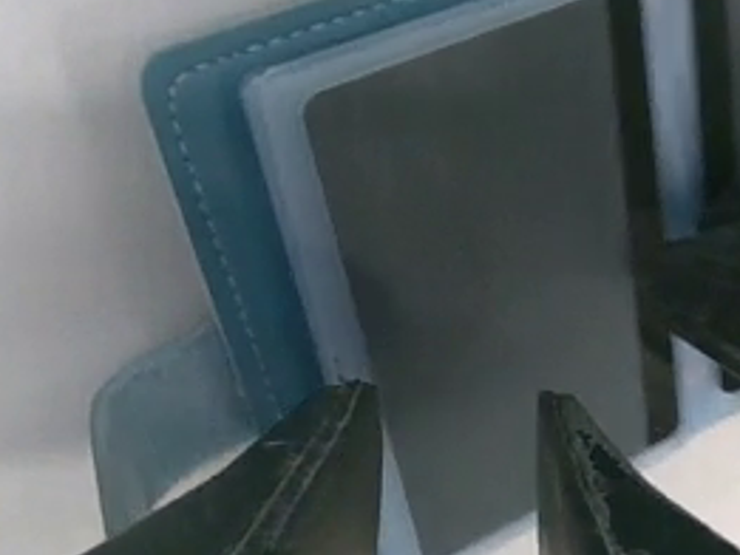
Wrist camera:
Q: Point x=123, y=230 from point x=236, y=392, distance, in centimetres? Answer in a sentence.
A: The Euclidean distance from point x=123, y=230 to point x=236, y=392 measures 2.9 centimetres.
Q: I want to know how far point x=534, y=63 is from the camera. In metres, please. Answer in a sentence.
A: The z-distance from the camera to point x=534, y=63 is 0.156 metres.
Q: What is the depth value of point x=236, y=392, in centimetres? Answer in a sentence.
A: Point x=236, y=392 has a depth from the camera of 16.8 centimetres.
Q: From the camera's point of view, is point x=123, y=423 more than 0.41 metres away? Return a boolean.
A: False
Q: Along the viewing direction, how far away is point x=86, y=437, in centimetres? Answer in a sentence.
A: The distance between the lens and point x=86, y=437 is 17.0 centimetres.
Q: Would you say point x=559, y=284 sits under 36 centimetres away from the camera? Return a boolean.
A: True
